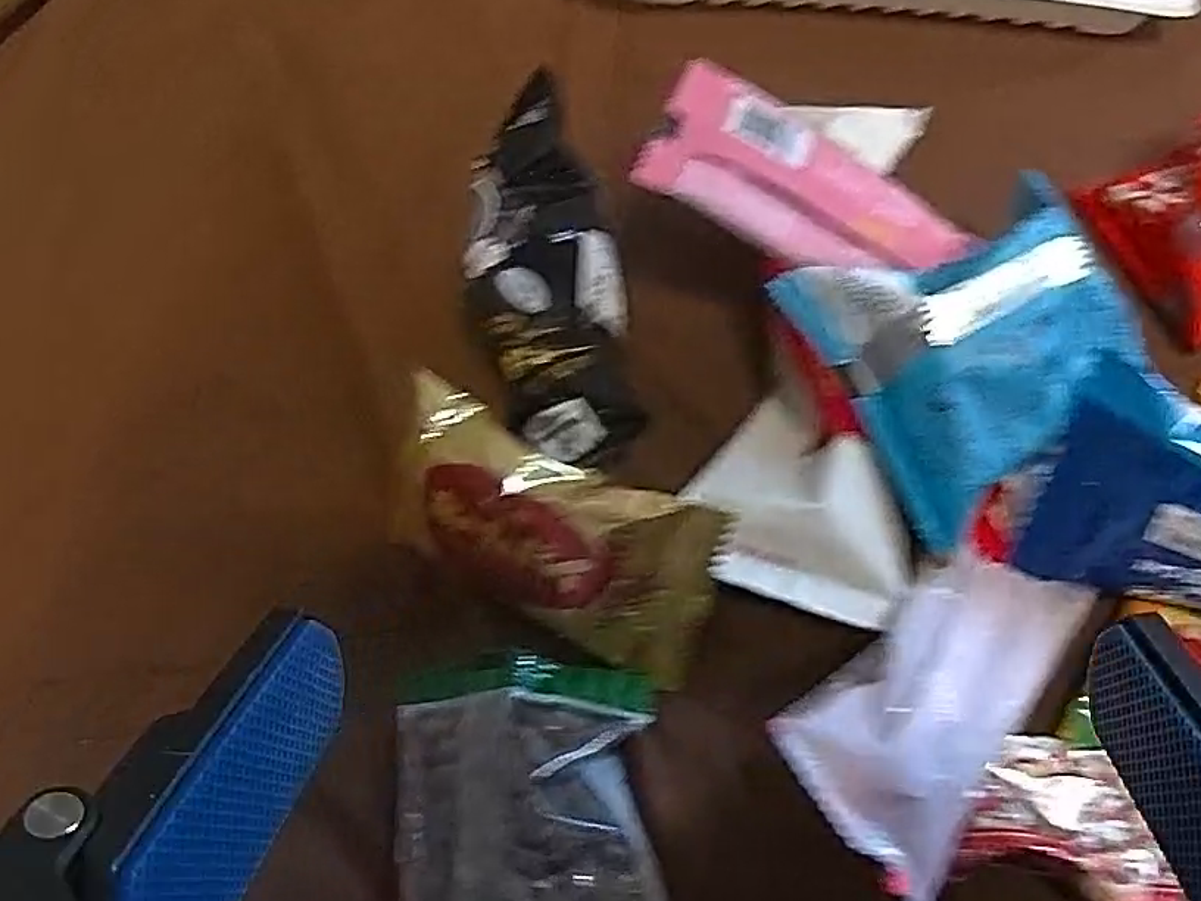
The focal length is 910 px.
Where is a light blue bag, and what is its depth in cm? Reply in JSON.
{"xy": [979, 362], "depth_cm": 19.1}
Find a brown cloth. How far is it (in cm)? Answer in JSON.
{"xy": [52, 333], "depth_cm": 26.3}
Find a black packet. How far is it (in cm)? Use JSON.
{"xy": [545, 274], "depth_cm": 21.5}
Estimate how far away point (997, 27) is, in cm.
34.3
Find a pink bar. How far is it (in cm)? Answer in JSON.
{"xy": [788, 171], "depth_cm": 23.2}
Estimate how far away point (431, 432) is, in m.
0.193
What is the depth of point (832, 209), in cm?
23.2
